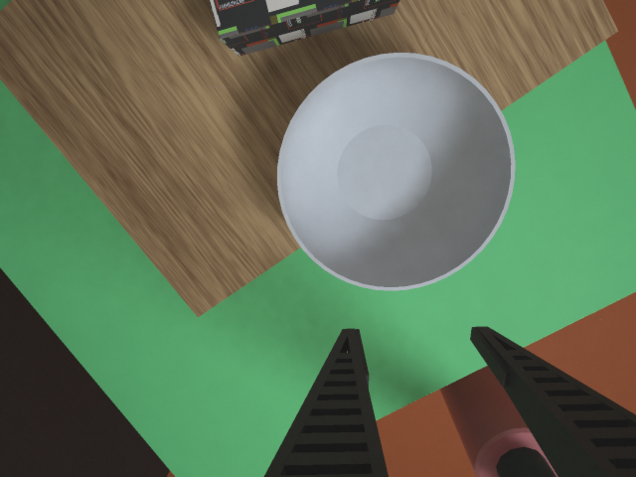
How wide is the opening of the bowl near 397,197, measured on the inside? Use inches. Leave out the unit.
7
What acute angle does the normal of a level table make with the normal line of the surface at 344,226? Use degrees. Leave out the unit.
37
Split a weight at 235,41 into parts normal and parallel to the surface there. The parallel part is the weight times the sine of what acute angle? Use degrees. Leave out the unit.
90
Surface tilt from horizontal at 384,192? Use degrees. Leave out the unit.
0
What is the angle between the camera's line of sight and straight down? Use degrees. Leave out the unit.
14
